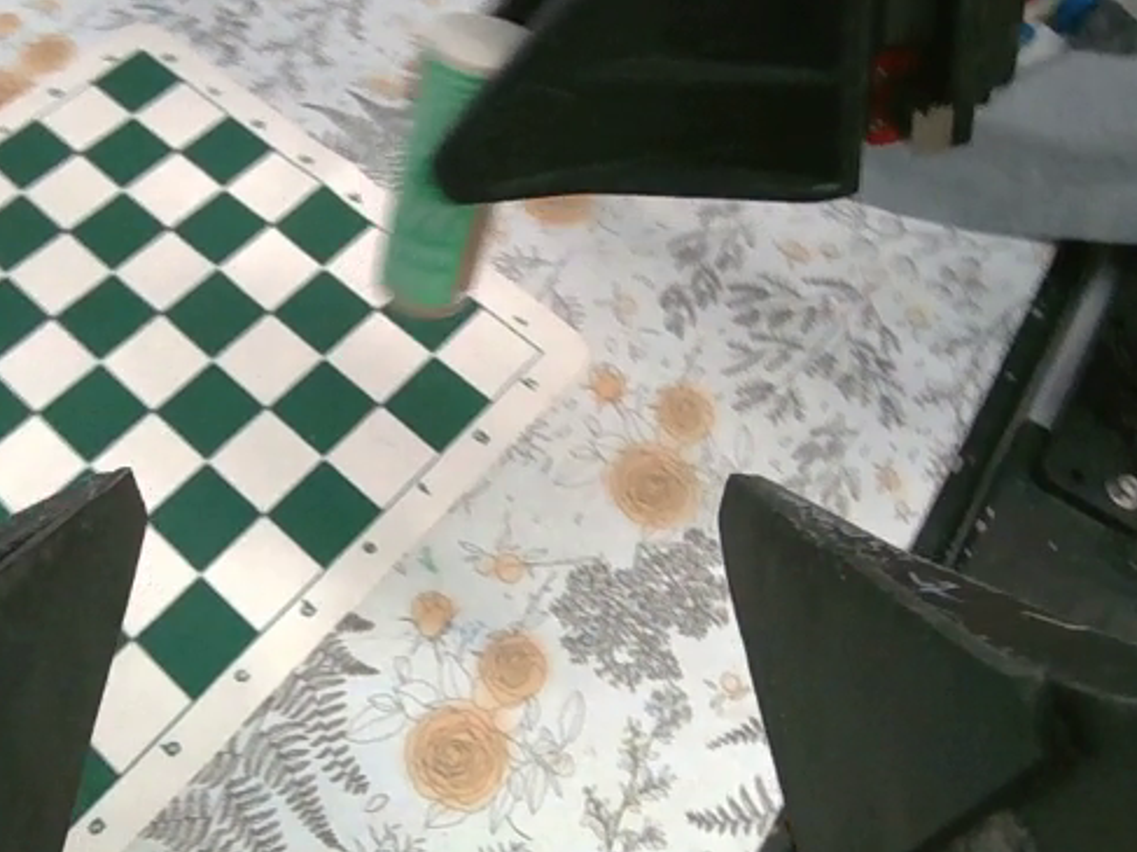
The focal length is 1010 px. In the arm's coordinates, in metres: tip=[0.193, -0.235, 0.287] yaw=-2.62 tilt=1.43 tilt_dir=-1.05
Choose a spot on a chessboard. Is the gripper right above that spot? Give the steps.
Chessboard: pixel (92, 302)
Spot straight below the gripper: (398, 797)
Offset right in the image ≈ -0.154 m
Offset up in the image ≈ 0.222 m
Image right, in the arm's axes = (cos(yaw), sin(yaw)) = (cos(-2.62), sin(-2.62)) = (-0.867, -0.498)
Image up, in the arm's axes = (-sin(yaw), cos(yaw)) = (0.498, -0.867)
Move = offset right * image right + offset up * image up = -0.154 * (-0.867, -0.498) + 0.222 * (0.498, -0.867) = (0.244, -0.116) m
Target = tip + move = (0.193, -0.235) + (0.244, -0.116) = (0.437, -0.351) m
Length of the move = sqrt(0.244^2 + (-0.116)^2) = 0.270 m
Lined up (within 0.02 m)? 0.270 >= 0.02, so no
